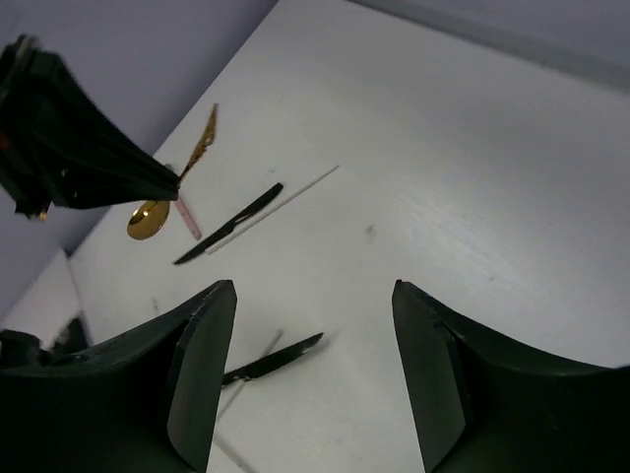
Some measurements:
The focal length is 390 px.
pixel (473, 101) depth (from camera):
44.5 cm
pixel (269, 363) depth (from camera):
44.3 cm
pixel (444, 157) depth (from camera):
43.9 cm
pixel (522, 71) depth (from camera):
42.9 cm
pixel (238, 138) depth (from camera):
63.8 cm
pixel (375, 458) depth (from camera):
36.2 cm
